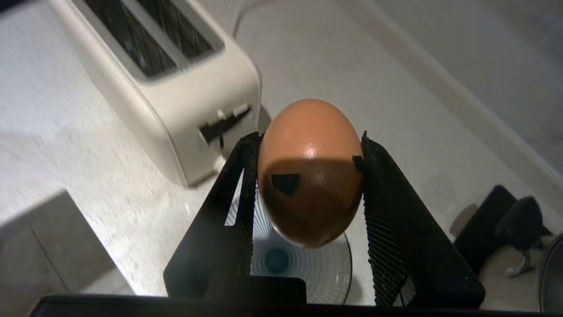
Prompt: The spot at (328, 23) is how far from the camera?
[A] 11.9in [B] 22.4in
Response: [B]

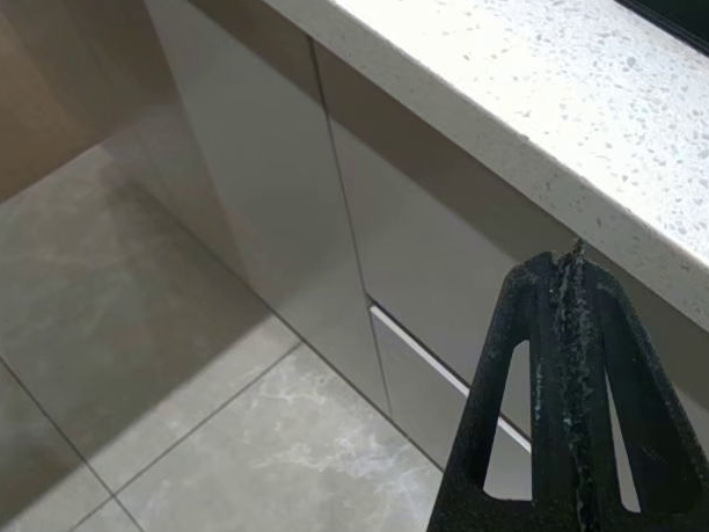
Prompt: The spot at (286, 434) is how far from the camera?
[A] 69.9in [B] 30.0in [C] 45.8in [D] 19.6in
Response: [C]

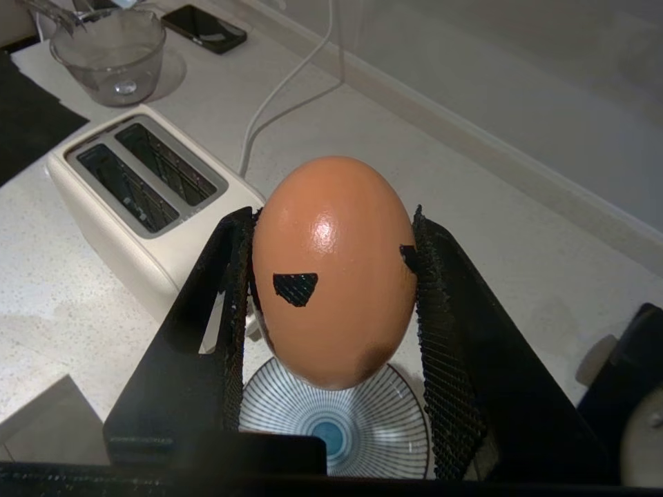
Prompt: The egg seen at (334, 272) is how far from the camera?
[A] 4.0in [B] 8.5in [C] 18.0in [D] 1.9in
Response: [A]

